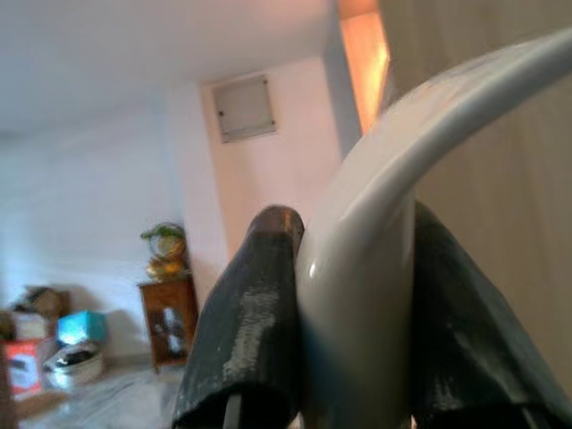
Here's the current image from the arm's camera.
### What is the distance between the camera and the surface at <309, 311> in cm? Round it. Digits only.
6

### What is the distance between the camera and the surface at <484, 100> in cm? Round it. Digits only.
8

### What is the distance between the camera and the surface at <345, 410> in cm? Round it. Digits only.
6

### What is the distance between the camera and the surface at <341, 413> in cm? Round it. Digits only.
6

